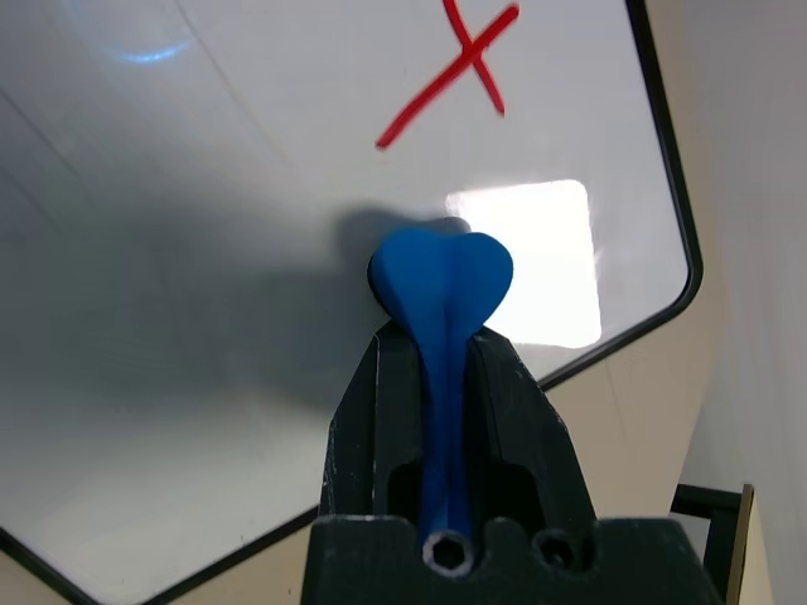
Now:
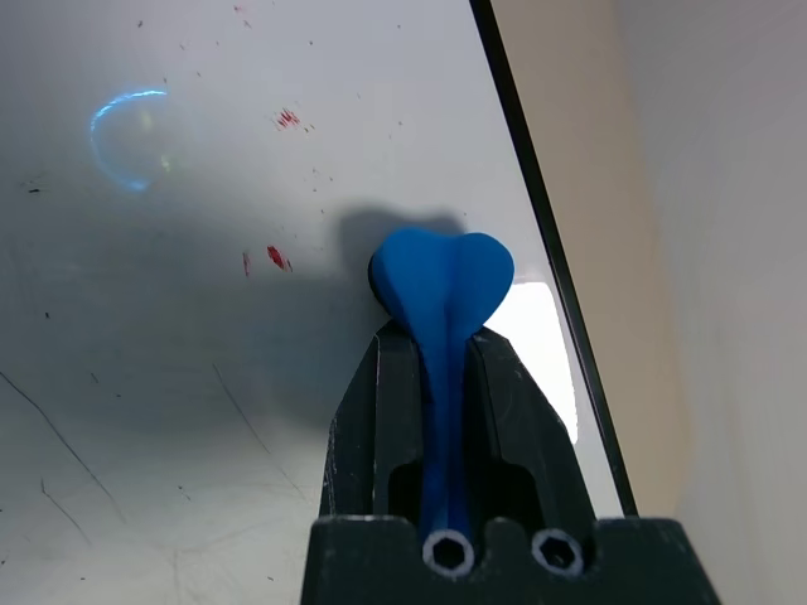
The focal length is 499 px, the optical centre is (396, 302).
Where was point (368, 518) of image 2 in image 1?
on the gripper
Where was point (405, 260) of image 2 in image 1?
moved
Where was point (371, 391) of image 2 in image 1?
on the gripper
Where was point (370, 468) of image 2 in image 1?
on the gripper
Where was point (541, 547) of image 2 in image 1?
on the gripper
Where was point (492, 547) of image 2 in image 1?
on the gripper
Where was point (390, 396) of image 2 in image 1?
on the gripper
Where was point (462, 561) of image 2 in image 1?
on the gripper
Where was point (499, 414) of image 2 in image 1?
on the gripper
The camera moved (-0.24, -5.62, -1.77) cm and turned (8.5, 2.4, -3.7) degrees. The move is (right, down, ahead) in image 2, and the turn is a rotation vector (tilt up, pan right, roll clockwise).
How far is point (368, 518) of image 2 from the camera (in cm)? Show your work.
In image 1: it moves with the camera, so can't triangulate
Depth ≈ 6.3 cm
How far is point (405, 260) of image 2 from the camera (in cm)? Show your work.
In image 1: it moved, so can't triangulate
Depth ≈ 11.3 cm
